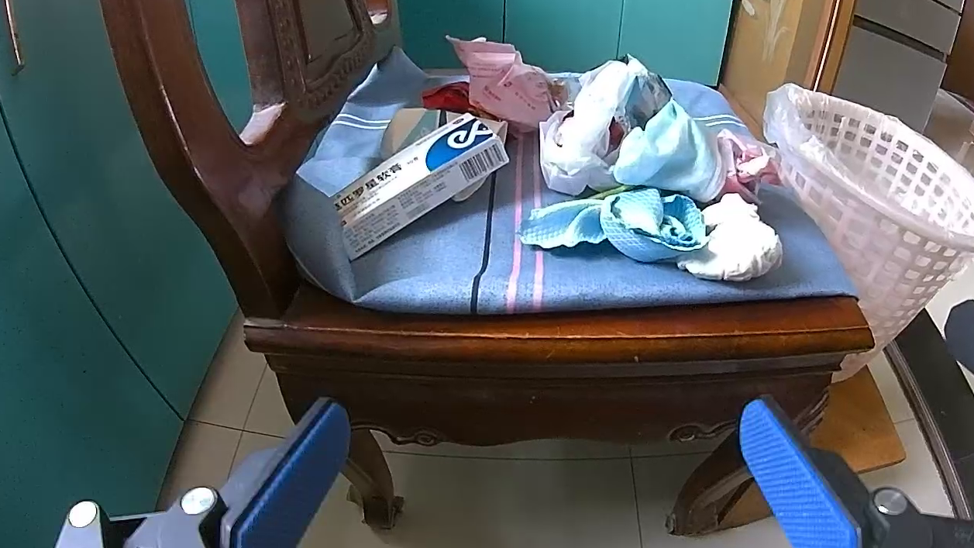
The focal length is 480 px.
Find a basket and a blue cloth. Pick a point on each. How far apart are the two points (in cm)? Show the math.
Basket: at (904, 218), depth: about 28.8 cm
Blue cloth: at (650, 225), depth: about 28.3 cm
Offset across the image: about 21.4 cm
Depth offset = 28.8 - 28.3 = 0.5 cm
Distance = sqrt(offset across the image^2 + depth offset^2) = sqrt(21.4^2 + 0.5^2) = 21.4 cm
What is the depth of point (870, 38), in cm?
132.8
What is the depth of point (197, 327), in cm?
59.6
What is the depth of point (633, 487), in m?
0.60
